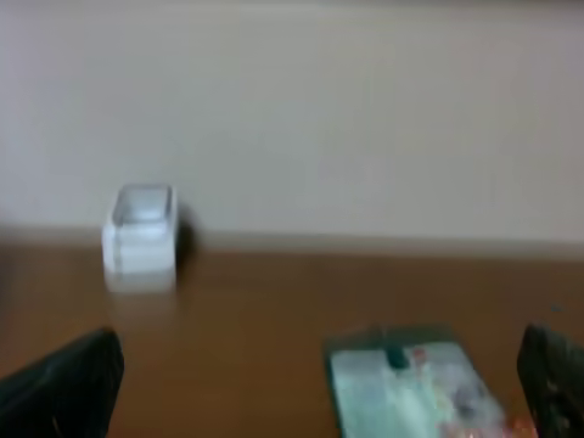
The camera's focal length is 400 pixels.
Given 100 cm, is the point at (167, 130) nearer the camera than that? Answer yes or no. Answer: yes
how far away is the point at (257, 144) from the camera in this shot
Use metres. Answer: 0.600 m
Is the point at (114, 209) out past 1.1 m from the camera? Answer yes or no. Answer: no
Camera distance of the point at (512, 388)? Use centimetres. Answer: 34.7 cm
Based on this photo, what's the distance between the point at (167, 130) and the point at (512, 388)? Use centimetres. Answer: 54.6 cm
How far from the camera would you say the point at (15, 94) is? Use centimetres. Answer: 60.0 cm
